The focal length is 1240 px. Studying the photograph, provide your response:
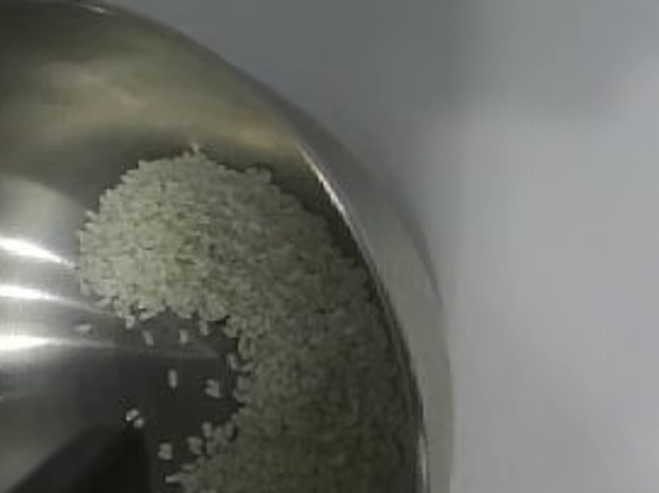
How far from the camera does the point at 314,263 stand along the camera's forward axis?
33.4cm

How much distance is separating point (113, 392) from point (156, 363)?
0.015 meters

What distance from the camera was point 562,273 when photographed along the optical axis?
12.73 inches

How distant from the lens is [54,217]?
0.351 meters

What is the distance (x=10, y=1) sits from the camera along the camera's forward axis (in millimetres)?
269

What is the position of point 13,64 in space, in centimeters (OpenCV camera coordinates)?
(-7.4, -4.3, 30.2)

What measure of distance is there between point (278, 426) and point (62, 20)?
124mm

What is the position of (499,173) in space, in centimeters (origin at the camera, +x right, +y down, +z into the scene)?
(4.5, -1.9, 32.8)

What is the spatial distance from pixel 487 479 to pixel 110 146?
13.5 centimetres

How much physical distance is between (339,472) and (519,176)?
0.092m

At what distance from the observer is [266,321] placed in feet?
1.120

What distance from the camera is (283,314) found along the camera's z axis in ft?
1.113

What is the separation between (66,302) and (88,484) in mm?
257

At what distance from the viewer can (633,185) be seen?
31.5 centimetres

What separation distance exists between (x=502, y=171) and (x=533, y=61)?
3.0 cm

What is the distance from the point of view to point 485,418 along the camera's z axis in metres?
0.334

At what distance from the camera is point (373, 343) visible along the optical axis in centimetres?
32.8

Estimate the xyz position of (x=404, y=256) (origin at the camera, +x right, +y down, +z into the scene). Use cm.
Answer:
(1.8, 0.2, 29.9)
